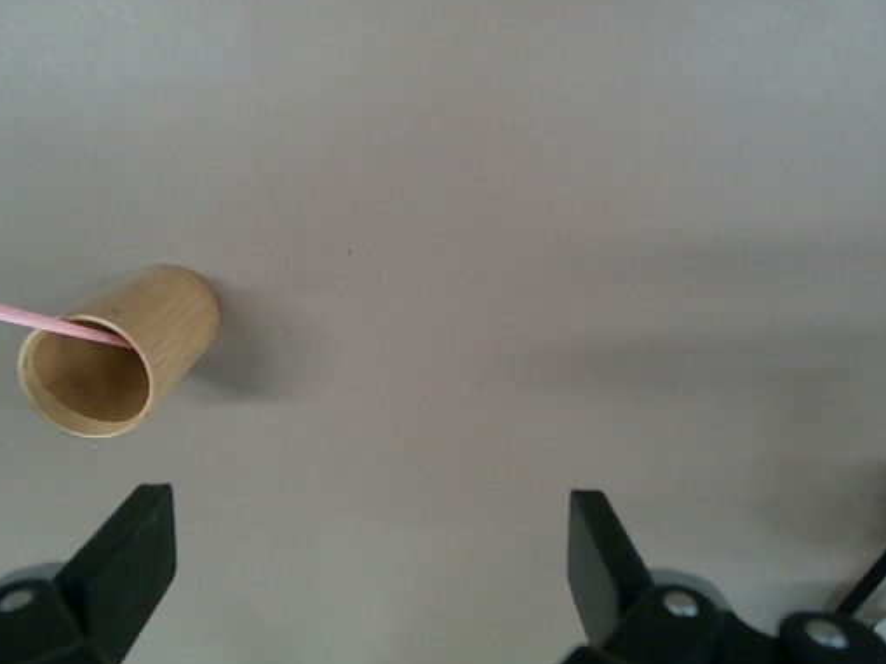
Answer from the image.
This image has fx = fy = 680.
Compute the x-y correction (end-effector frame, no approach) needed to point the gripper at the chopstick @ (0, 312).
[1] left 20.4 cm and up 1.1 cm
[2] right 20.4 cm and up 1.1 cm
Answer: 1
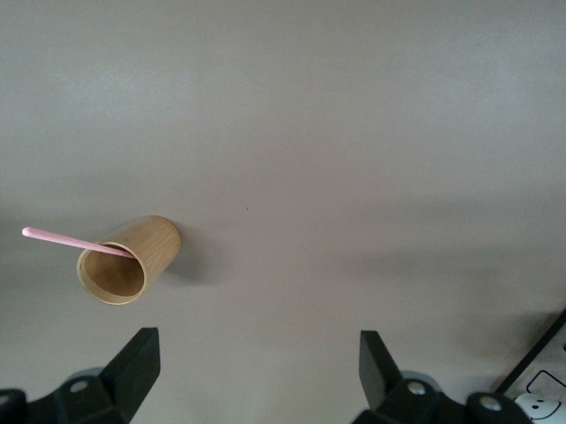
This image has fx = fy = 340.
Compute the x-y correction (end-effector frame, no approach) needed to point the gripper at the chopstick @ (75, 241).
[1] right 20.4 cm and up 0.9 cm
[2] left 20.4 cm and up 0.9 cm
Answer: 2
